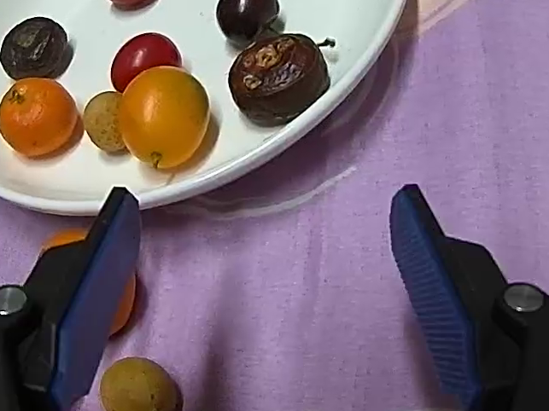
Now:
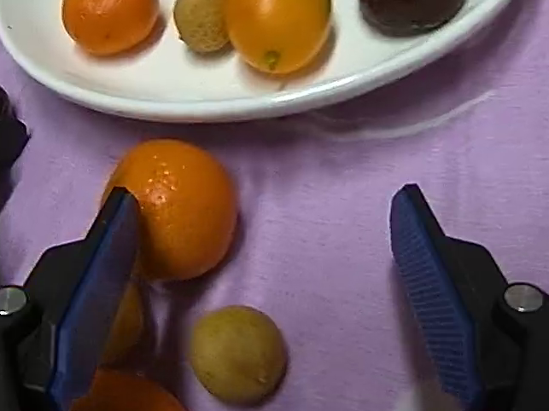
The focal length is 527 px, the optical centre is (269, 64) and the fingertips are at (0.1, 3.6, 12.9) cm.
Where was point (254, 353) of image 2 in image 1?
[144, 395]
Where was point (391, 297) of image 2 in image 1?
[265, 349]
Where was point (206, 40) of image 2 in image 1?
[110, 143]
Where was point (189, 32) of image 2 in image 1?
[96, 138]
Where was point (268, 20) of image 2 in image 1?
[150, 128]
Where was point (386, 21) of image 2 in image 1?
[254, 115]
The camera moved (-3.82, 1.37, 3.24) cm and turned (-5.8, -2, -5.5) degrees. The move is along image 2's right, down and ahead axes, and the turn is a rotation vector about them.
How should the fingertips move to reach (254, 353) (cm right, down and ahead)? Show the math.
Match in image 1: (144, 395)
Lens distortion: too large to triangulate
Depth ≈ 11.3 cm
Right of the camera ≈ -0.4 cm
Down from the camera ≈ 7.0 cm
From the fingertips = (right, down, depth) − fingertips = (-0.4, 7.0, 11.3) − (0.1, 3.6, 12.9) = (-0.5, 3.4, -1.6) cm
Is that point where the fingertips would close? no
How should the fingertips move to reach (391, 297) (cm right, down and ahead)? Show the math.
Match in image 1: (265, 349)
Lens distortion: too large to triangulate
Depth ≈ 13.1 cm
Right of the camera ≈ 3.3 cm
Down from the camera ≈ 6.4 cm
From the fingertips = (right, down, depth) − fingertips = (3.3, 6.4, 13.1) − (0.1, 3.6, 12.9) = (3.2, 2.8, 0.2) cm
Is that point where the fingertips would close? no
